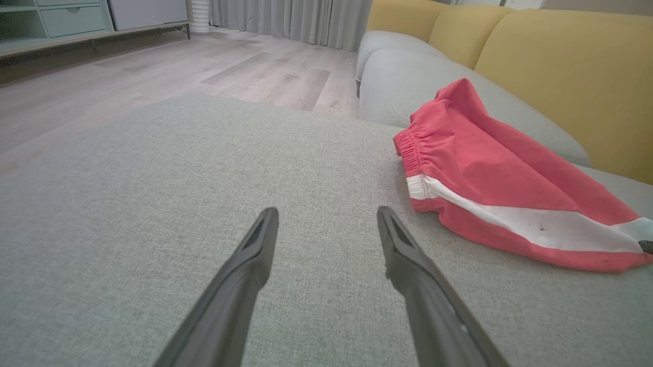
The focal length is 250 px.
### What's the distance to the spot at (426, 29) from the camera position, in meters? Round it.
approximately 2.35 m

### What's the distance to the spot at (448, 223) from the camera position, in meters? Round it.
approximately 0.21 m

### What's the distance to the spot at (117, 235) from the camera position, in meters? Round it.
approximately 0.18 m

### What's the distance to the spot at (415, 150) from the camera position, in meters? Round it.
approximately 0.23 m

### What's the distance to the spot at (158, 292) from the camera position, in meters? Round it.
approximately 0.16 m

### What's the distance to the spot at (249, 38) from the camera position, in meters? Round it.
approximately 2.92 m

